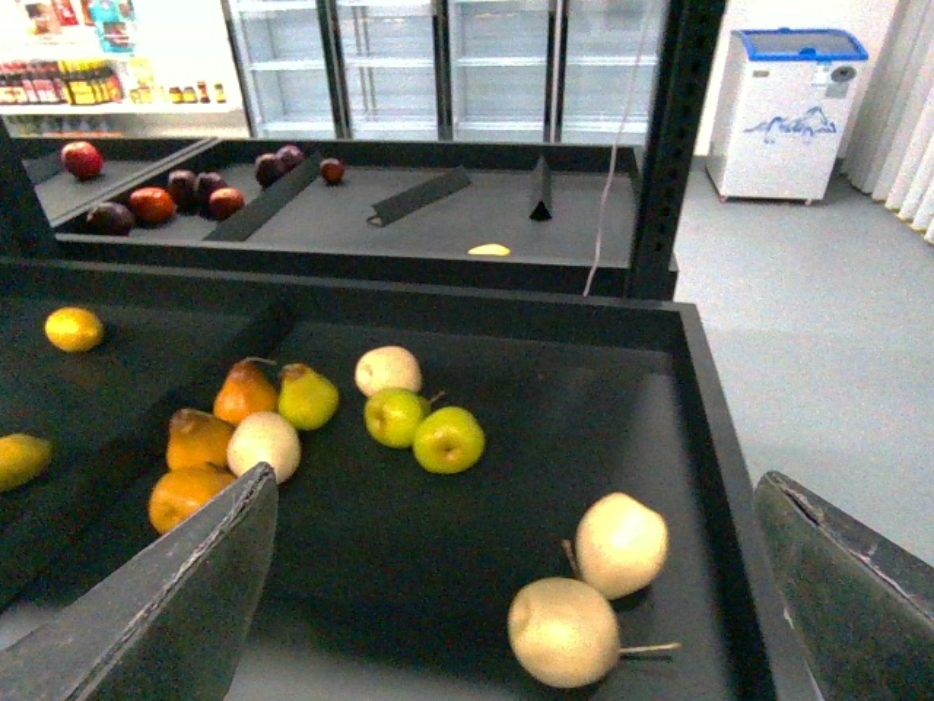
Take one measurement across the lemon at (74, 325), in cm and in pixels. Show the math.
Actual size ≈ 7.2 cm
Opposite edges: (74, 305), (74, 352)
Apparent size = 352 - 305 = 47 px
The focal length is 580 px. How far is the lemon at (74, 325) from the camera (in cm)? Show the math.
Distance = focal length * actual size / apparent size = 580 * 7.2 / 47 = 88.9 cm
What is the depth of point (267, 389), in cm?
72.3
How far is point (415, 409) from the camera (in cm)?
66.3
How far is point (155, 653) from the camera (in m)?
0.067
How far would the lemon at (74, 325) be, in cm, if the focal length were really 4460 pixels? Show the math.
Distance = focal length * actual size / apparent size = 4460 * 7.2 / 47 = 683.2 cm
